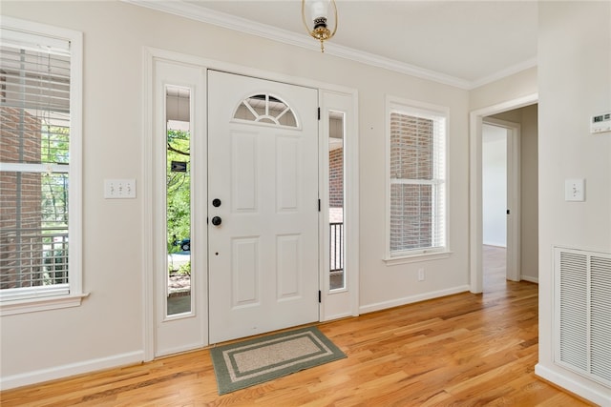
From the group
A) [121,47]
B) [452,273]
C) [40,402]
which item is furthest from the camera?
[452,273]

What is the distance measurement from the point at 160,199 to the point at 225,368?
4.13 ft

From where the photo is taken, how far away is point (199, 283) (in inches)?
84.3

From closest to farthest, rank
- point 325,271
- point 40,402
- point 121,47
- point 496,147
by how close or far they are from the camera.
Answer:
point 40,402 < point 121,47 < point 325,271 < point 496,147

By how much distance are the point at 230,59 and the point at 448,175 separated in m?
2.66

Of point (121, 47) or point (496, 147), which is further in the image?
point (496, 147)

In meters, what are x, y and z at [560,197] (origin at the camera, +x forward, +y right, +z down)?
(1.71, 1.56, -0.04)

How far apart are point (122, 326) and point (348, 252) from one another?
190cm

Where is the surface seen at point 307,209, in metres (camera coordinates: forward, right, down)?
(2.53, 0.02, 0.05)

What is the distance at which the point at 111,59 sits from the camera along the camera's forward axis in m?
1.88

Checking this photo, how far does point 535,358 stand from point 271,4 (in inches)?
125

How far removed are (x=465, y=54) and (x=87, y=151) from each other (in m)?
3.38

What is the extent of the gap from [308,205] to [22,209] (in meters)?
1.97

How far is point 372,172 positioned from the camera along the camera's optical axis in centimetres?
285

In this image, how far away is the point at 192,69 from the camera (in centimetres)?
211

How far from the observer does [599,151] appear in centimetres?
155

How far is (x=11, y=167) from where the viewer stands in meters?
1.71

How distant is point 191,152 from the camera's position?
212 cm

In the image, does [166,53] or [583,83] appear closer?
[583,83]

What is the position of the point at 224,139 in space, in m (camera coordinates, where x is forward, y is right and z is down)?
(2.21, -0.64, -0.51)

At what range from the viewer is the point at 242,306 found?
2291 millimetres

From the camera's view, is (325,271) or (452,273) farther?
(452,273)

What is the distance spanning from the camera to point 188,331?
212cm
